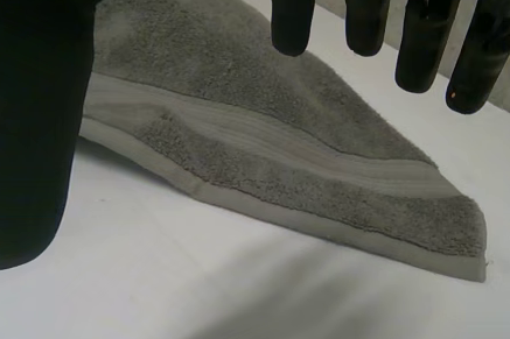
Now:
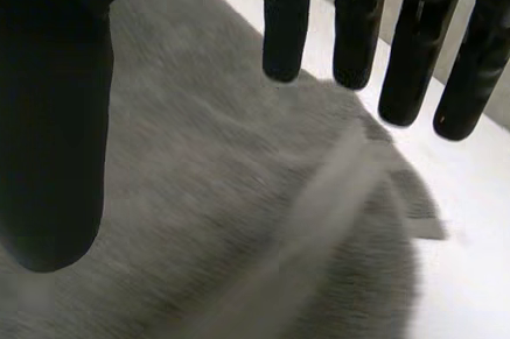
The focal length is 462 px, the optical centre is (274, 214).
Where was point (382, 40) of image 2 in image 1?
hidden
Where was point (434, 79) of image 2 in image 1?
hidden
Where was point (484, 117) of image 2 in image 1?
out of view
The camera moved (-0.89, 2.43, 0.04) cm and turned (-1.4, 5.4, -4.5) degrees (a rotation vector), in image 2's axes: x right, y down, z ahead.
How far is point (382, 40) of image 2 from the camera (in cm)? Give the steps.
Same point in image 1: hidden, so can't triangulate
Depth ≈ 70.4 cm
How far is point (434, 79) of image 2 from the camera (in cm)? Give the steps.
Same point in image 1: hidden, so can't triangulate
Depth ≈ 66.6 cm
